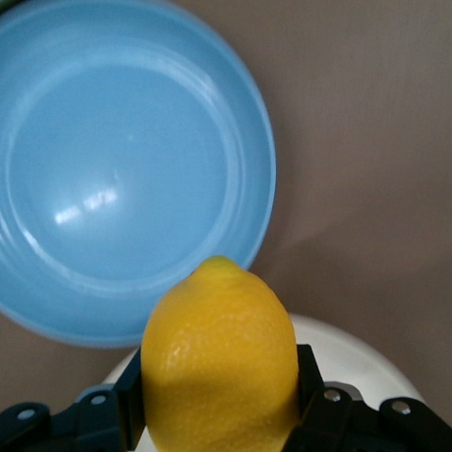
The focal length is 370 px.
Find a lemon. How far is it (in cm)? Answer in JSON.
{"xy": [218, 355], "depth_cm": 12.0}
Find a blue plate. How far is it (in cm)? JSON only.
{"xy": [111, 160], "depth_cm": 22.0}
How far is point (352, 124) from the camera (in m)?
0.227
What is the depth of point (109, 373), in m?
0.236
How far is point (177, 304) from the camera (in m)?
0.131
